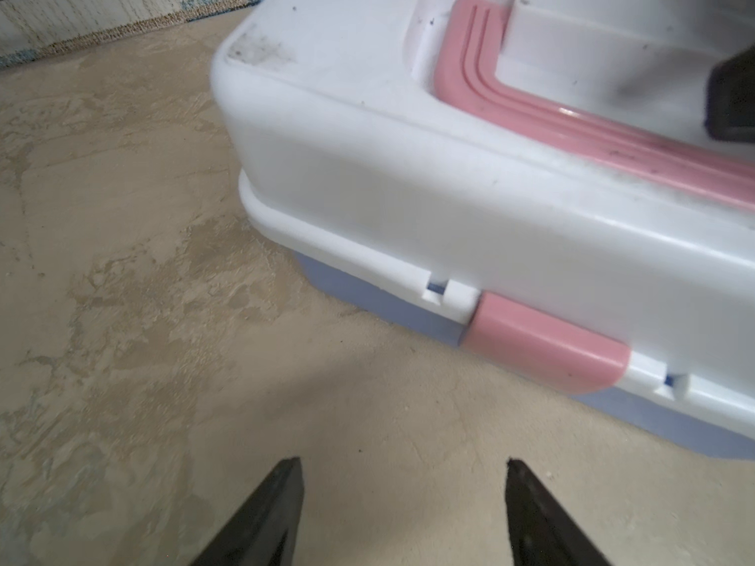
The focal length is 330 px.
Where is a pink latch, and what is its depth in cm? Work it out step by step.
Pixel: (547, 341)
Edge pixels: (471, 320), (620, 378)
Size in the image = sqrt((620 - 471)^2 + (378 - 320)^2) = 160 px
Actual size: about 5.0 cm
Distance from the camera = focal length * actual size / size in the image = 330 * 5.0 / 160 = 10.3 cm
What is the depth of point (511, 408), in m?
0.18
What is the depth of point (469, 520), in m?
0.16
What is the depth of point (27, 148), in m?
0.25
